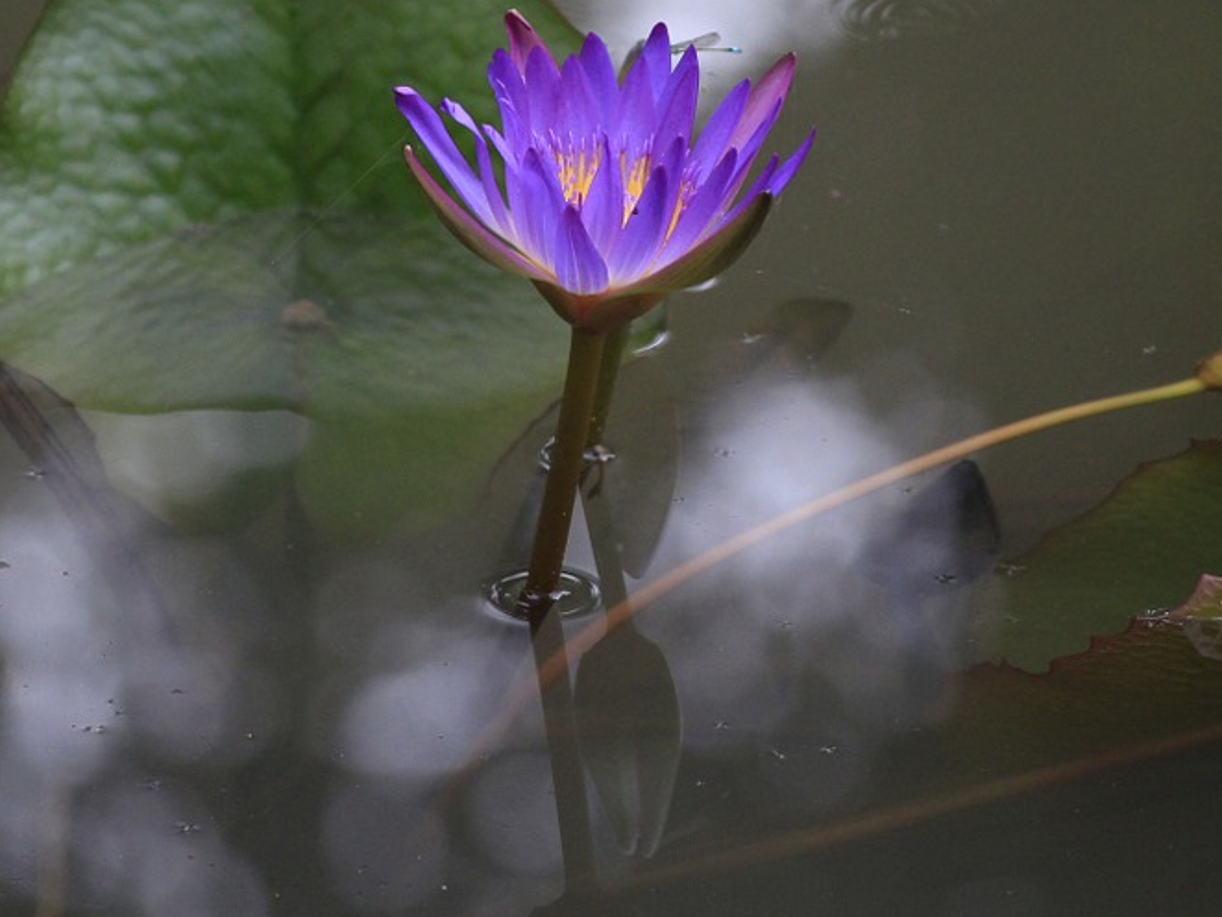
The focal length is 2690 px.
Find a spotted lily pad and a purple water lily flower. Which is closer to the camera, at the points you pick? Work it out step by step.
Spotted lily pad: at (265, 198), depth ≈ 81.2 cm
Purple water lily flower: at (603, 172), depth ≈ 66.3 cm
Comparison: 66.3 < 81.2
Closer to the camera: purple water lily flower
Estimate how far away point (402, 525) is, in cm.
77.9
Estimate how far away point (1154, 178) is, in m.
0.894
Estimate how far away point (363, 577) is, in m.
0.770
